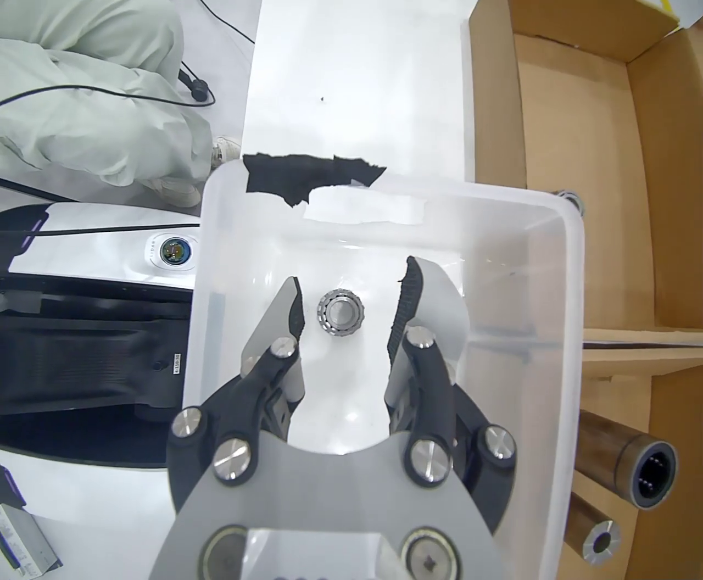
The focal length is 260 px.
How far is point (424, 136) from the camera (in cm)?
23.7
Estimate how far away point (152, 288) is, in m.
0.428
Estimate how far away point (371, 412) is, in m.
0.213
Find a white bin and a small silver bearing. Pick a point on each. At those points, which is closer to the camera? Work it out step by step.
White bin: pixel (572, 328), depth: about 13.0 cm
Small silver bearing: pixel (340, 312), depth: about 20.8 cm
Comparison: 13.0 < 20.8
Closer to the camera: white bin
